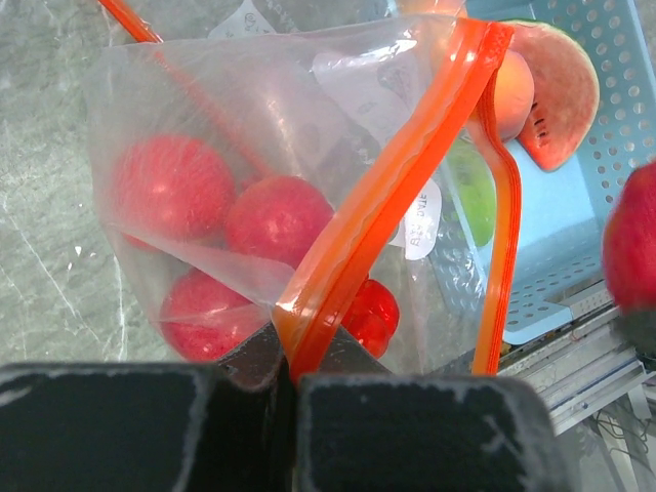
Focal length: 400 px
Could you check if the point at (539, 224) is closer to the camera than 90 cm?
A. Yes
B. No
A.
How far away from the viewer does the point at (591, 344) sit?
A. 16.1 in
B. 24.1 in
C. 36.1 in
A.
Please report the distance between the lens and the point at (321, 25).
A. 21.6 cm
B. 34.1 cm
B.
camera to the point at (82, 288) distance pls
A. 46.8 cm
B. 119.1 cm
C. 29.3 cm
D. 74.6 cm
C.
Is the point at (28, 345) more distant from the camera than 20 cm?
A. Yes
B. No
A.
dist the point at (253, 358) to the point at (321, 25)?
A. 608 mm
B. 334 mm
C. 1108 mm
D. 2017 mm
B.
